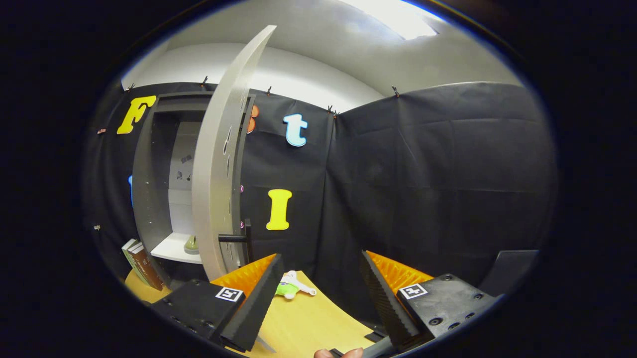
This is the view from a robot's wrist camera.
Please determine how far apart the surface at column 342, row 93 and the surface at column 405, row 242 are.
5.4 ft.
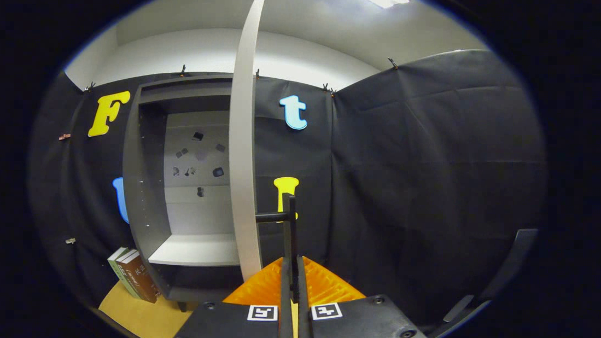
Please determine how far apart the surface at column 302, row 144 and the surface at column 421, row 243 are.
3.5 ft.
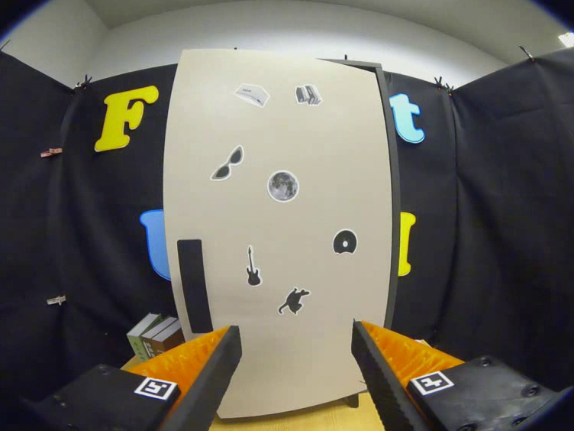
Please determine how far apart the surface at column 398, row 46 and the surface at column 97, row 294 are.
6.7 ft.
